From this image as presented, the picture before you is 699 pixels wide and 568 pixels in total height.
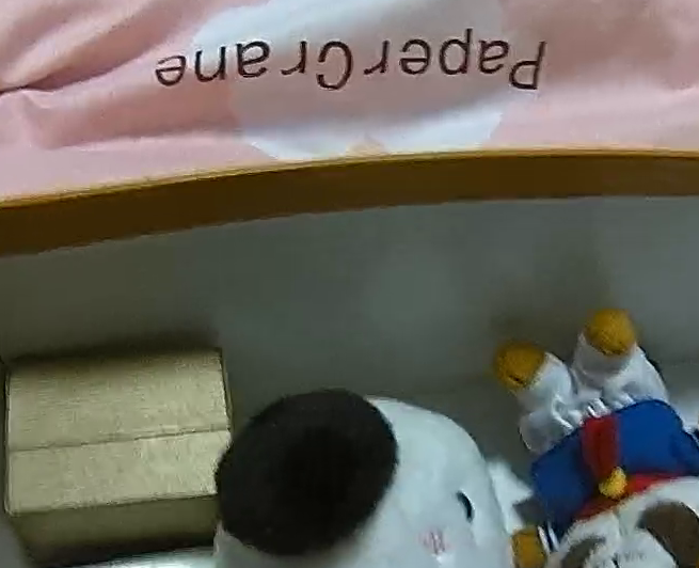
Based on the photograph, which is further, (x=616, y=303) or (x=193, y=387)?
(x=616, y=303)

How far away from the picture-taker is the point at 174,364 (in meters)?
0.205

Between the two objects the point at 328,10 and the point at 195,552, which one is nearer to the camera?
the point at 195,552

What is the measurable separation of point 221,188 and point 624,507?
131mm

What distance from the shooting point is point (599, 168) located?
7.85 inches

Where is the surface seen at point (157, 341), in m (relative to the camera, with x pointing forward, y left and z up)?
(0.209, 0.051, -0.014)

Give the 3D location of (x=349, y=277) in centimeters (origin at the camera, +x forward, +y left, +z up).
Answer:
(21.0, 0.0, 0.2)

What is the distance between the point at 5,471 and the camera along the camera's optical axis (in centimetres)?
18.3

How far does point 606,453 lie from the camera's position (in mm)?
206

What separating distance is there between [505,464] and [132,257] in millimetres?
137

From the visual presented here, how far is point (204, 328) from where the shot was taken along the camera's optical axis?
210 mm

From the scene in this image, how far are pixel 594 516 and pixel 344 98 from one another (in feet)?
0.723

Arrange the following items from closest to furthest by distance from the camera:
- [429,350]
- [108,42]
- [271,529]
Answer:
[271,529] → [429,350] → [108,42]

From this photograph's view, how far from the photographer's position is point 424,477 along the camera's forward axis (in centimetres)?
16.3

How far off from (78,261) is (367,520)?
94 mm

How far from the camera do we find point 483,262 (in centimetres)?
21.7

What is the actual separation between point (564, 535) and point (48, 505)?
0.139 m

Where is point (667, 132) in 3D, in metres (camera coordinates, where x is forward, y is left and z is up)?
(0.344, -0.144, 0.074)

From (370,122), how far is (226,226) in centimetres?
18.8

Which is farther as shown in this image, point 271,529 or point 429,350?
point 429,350

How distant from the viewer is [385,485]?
6.04 inches

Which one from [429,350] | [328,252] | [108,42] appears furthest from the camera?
[108,42]

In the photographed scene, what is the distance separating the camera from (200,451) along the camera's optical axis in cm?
19.3
